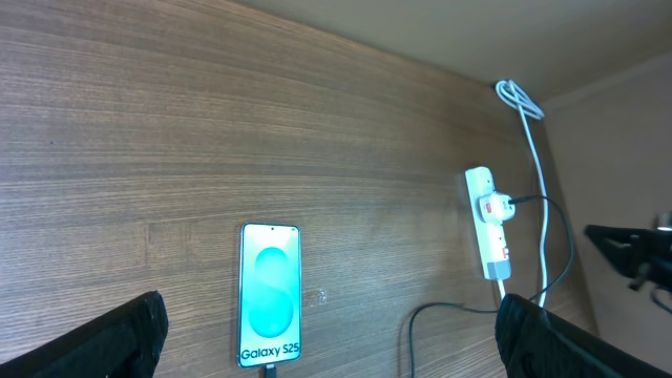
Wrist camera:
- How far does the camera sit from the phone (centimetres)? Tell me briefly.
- About 37 cm.
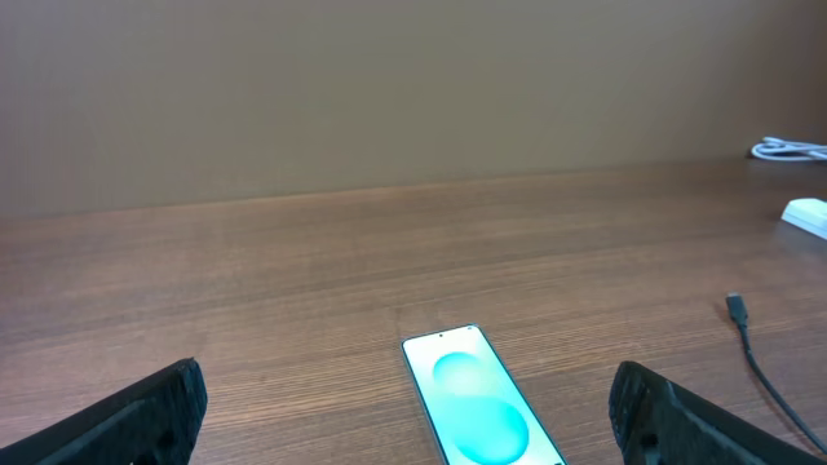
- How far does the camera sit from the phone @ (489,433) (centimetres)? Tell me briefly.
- About 27 cm.
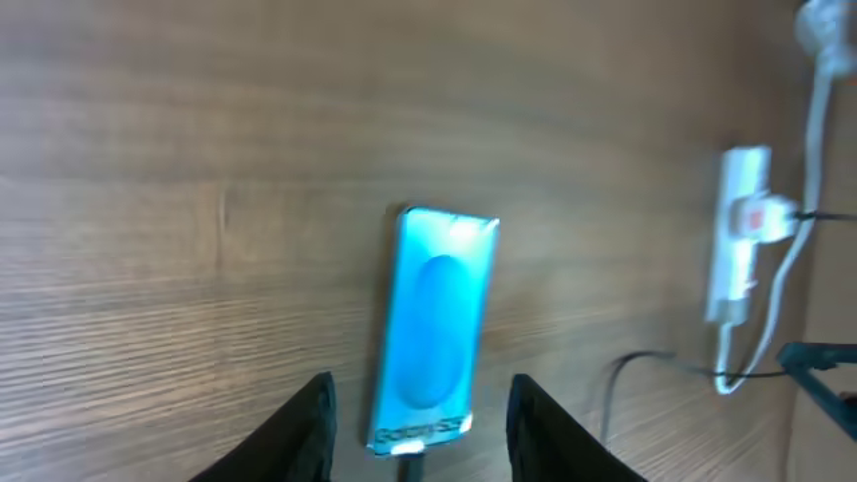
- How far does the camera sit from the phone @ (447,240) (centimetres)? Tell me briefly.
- About 26 cm.
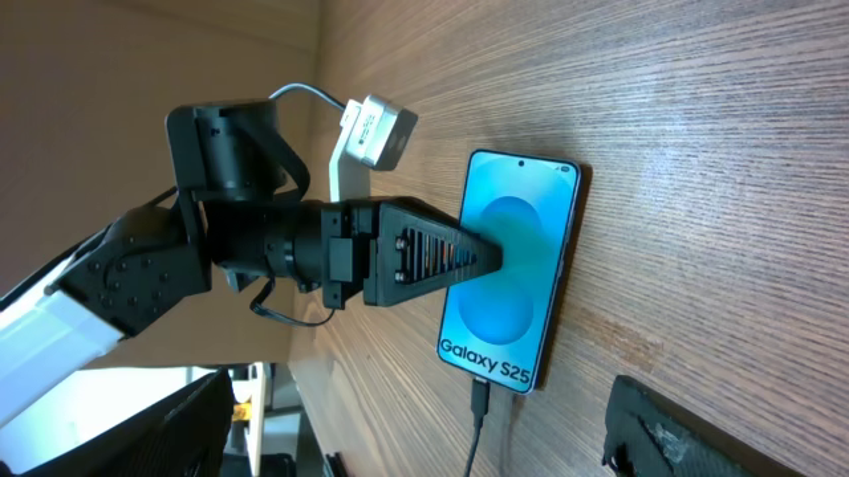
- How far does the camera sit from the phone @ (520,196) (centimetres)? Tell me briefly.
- About 26 cm.
